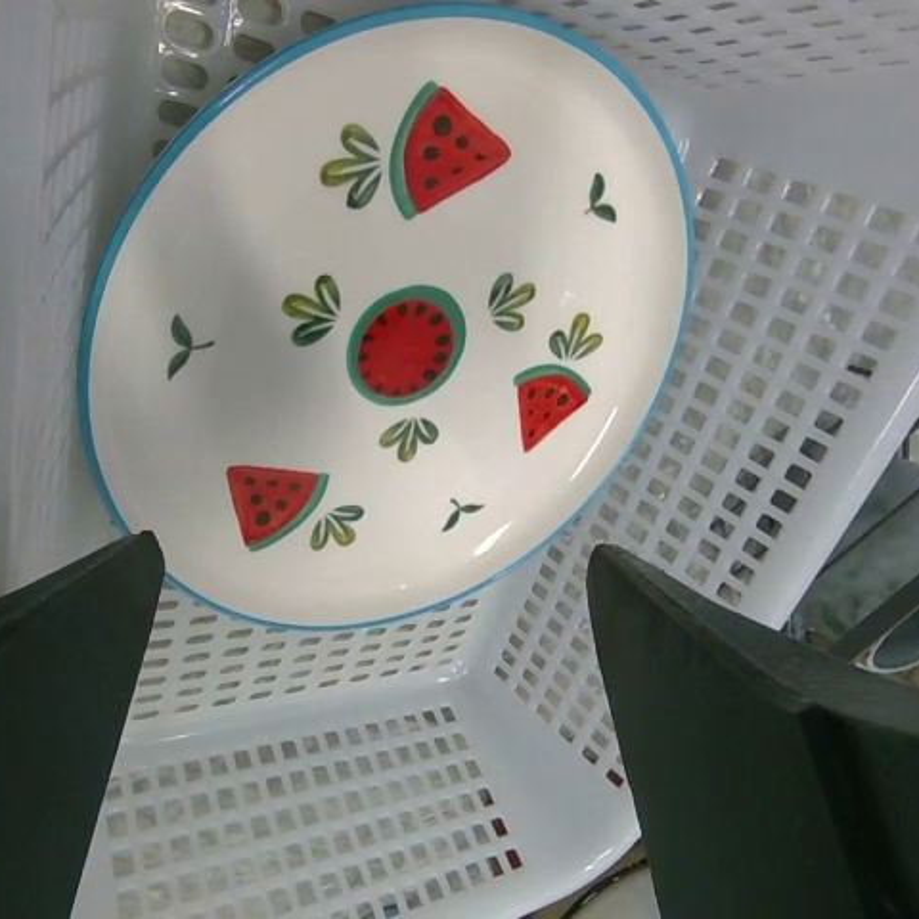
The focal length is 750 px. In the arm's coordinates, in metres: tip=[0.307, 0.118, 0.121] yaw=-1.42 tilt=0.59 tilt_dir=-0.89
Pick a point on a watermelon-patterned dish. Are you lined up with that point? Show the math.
Watermelon-patterned dish: at (385, 316)
Spot straight below the gripper: (224, 366)
Offset right in the image: about 0.050 m
Offset up in the image: about 0.005 m
Image right, in the arm's axes = (cos(yaw), sin(yaw)) = (cos(-1.42), sin(-1.42)) = (0.150, -0.989)
Image up, in the arm's axes = (-sin(yaw), cos(yaw)) = (0.989, 0.150)
Move = offset right * image right + offset up * image up = 0.050 * (0.150, -0.989) + 0.005 * (0.989, 0.150) = (0.012, -0.049) m
New position = tip + move = (0.307, 0.118) + (0.012, -0.049) = (0.319, 0.069) m
Length of the move = sqrt(0.012^2 + (-0.049)^2) = 0.050 m
Lined up (within 0.02 m)? 0.050 >= 0.02, so no
